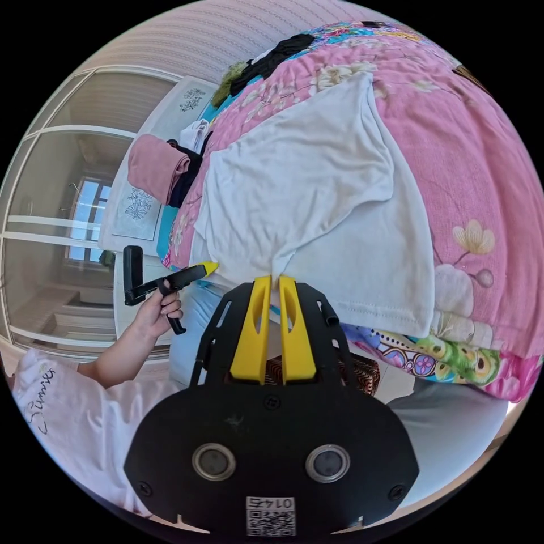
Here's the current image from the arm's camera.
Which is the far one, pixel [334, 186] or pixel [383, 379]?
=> pixel [383, 379]
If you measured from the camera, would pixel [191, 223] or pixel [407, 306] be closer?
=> pixel [407, 306]
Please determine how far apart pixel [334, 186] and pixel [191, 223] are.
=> ~53.2 cm
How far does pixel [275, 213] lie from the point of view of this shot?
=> ~22.7 cm
